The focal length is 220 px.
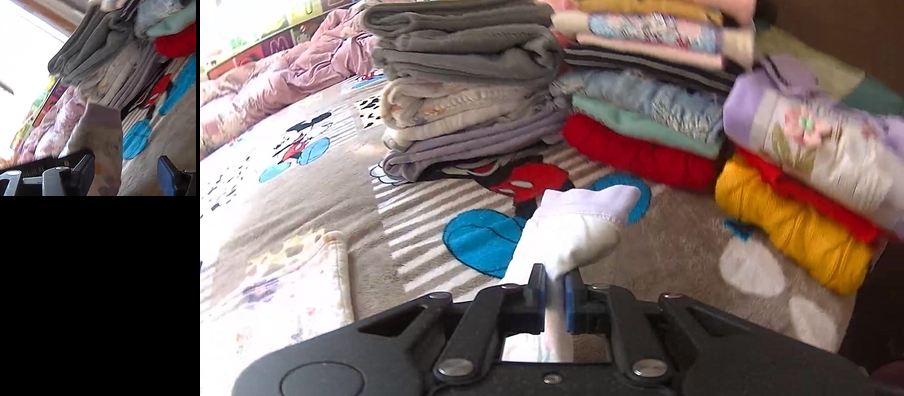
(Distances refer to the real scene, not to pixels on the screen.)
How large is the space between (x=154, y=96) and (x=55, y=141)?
139.4 cm

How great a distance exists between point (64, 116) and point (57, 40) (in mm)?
776

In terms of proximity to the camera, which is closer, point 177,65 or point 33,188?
point 33,188

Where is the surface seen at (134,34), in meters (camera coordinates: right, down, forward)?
(0.074, -0.133, 0.449)

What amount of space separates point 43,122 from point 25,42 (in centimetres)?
78.2

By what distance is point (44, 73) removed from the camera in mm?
2071

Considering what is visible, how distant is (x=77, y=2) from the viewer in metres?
1.802

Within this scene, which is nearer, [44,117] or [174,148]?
[174,148]

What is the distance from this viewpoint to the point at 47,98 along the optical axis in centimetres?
197.1

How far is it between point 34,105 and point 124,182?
1817mm

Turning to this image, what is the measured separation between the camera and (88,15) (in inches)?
19.17

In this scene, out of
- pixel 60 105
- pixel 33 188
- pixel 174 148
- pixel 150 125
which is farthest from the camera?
pixel 60 105

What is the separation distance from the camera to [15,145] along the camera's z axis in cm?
205.2

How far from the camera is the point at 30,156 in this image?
1.854 m

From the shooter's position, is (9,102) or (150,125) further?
(9,102)

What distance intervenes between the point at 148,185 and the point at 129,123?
0.208m

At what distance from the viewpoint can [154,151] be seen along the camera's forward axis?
0.247 m

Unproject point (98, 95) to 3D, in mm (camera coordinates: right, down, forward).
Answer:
(1, -5, 541)

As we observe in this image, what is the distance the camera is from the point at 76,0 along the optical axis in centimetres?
179.4

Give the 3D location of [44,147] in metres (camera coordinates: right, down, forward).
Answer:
(-0.426, 0.381, 1.696)

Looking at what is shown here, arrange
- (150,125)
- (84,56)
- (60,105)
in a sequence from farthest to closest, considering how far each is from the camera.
1. (60,105)
2. (84,56)
3. (150,125)

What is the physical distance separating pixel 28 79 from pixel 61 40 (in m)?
0.480

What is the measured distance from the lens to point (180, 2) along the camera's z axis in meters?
0.249
